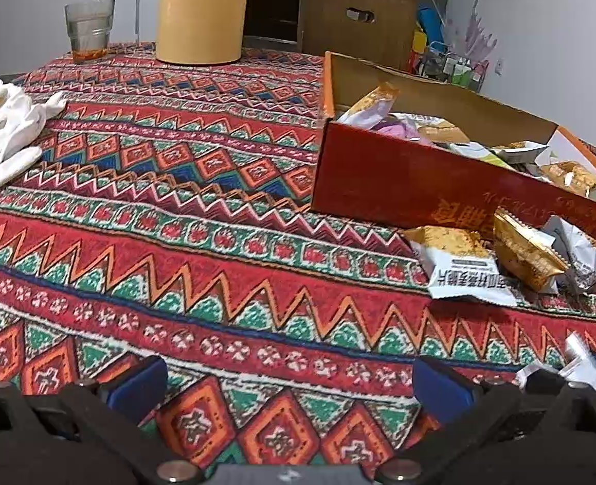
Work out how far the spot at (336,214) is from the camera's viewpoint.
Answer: About 271 millimetres.
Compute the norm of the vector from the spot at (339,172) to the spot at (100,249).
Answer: About 157 millimetres, straight-line.
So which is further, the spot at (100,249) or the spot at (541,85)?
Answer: The spot at (541,85), it's more distant.
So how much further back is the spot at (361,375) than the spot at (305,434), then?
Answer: By about 28 millimetres.
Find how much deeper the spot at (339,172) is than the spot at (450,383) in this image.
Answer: The gap is 137 millimetres.
